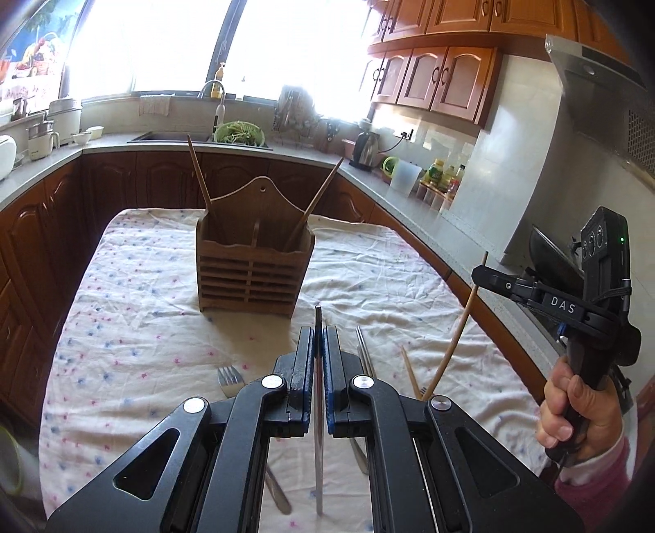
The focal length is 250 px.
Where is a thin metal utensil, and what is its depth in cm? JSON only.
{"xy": [230, 380], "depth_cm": 26.0}
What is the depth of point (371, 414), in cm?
6.4
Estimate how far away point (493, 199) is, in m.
0.782
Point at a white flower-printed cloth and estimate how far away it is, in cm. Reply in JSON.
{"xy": [137, 348], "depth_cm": 25.1}
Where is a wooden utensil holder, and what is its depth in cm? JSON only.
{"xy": [240, 276], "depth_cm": 31.9}
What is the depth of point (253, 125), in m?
1.330
